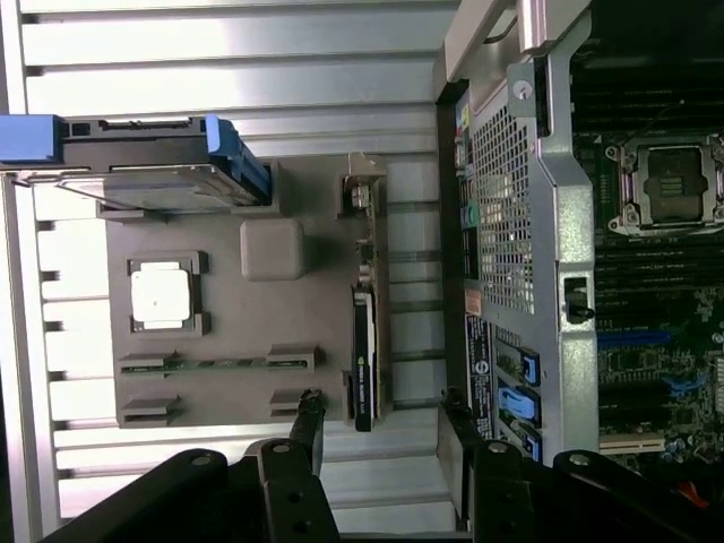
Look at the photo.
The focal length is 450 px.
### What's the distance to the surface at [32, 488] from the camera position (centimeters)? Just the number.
35.9

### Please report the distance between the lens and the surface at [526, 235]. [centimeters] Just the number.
22.1

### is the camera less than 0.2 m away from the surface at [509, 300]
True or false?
False

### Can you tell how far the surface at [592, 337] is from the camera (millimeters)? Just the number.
190

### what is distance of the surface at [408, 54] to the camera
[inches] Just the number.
13.8

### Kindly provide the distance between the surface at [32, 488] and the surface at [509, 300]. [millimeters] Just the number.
401

